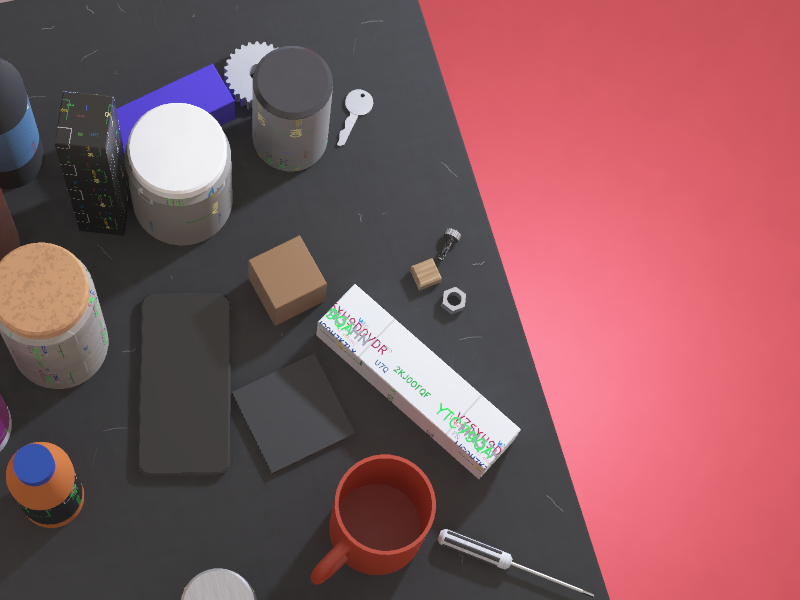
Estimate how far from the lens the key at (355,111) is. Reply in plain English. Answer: The depth of the key at (355,111) is 1.52 metres.
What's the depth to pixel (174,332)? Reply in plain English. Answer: From where the picture was taken, pixel (174,332) is about 1.44 metres away.
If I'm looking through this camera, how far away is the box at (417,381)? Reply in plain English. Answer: The camera sees the box at (417,381) at a depth of 1.41 metres.
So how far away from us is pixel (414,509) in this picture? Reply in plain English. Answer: In camera coordinates, pixel (414,509) has a depth of 1.42 metres.
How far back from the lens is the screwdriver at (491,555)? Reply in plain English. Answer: Measured from the camera, the screwdriver at (491,555) is 1.40 metres away.
